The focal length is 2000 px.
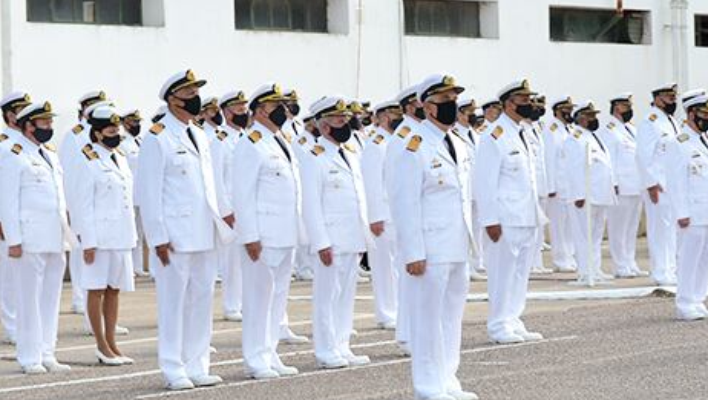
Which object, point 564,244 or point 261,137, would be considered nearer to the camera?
point 261,137

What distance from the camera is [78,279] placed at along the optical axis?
751 inches

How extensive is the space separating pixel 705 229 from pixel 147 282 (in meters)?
8.51

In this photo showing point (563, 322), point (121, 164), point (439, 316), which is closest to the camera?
point (439, 316)

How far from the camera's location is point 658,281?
2190 cm

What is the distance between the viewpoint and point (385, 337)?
17.2 meters

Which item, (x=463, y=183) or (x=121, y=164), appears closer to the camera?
(x=463, y=183)

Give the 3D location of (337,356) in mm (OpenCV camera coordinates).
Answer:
(-118, 1149, 14707)

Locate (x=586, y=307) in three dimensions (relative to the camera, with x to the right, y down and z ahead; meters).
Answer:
(2.30, 1.06, 19.83)

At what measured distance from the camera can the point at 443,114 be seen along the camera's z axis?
41.3 feet

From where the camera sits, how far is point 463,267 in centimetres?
1255

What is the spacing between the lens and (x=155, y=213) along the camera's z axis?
44.5 ft

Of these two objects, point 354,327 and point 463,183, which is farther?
point 354,327

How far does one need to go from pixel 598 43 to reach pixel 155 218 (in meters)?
20.5

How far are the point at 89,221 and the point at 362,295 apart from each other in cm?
755

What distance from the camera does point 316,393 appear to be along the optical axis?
13002 mm

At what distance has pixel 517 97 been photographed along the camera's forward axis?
16.5 m

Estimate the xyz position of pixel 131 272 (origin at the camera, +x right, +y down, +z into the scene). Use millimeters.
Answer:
(-1716, 554, 15381)

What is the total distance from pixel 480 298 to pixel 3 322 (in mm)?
5836

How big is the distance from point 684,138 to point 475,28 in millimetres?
12484

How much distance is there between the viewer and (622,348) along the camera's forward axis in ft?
50.5

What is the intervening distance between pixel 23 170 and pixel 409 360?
10.5ft

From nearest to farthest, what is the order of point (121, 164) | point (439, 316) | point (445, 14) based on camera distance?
point (439, 316), point (121, 164), point (445, 14)
